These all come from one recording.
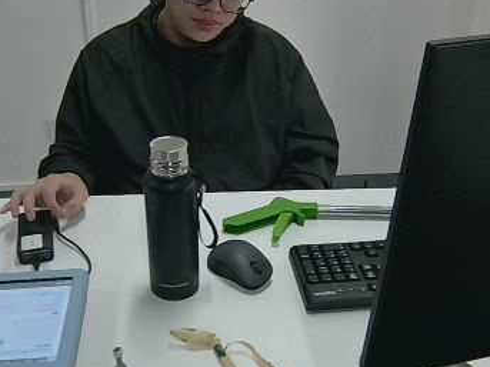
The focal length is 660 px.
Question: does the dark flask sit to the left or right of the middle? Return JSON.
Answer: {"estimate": "left"}

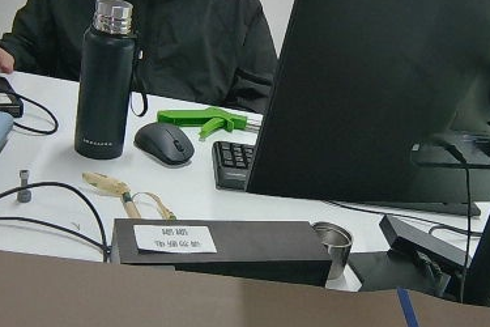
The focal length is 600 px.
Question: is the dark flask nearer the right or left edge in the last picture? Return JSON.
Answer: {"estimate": "left"}

